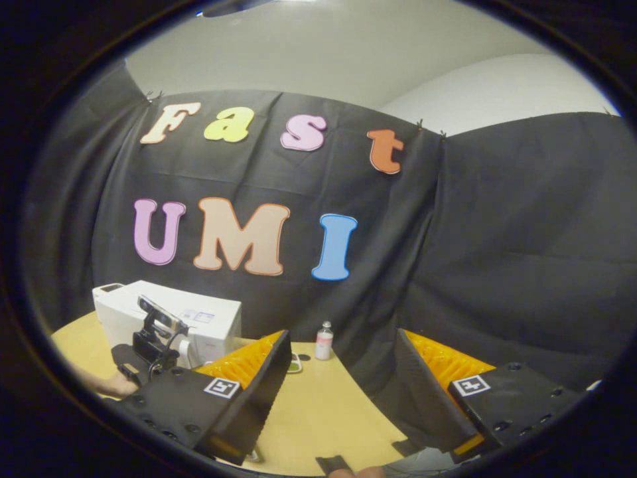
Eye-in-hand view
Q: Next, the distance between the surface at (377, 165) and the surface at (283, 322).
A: About 87.8 centimeters.
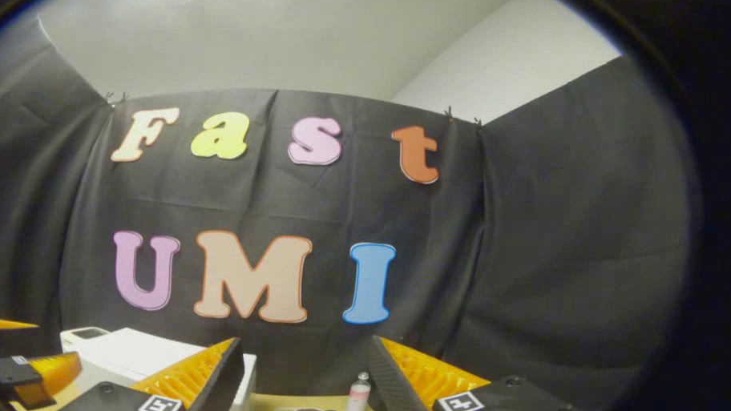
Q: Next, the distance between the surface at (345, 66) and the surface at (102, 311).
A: About 255.3 centimeters.
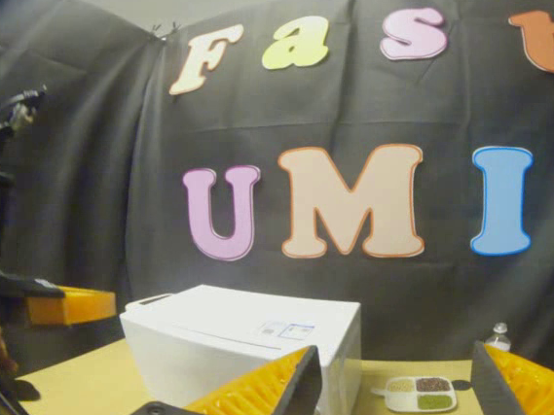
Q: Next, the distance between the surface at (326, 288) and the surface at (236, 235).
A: About 31.0 centimeters.
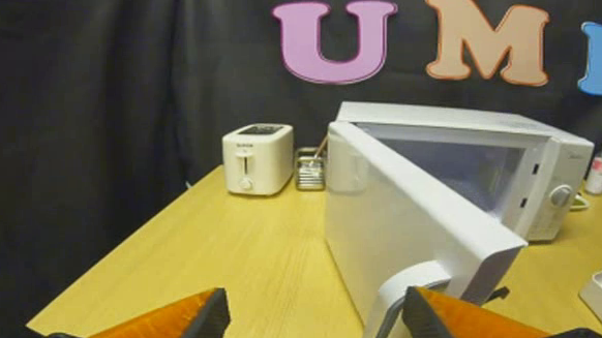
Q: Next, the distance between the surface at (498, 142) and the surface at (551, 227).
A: About 21.7 centimeters.
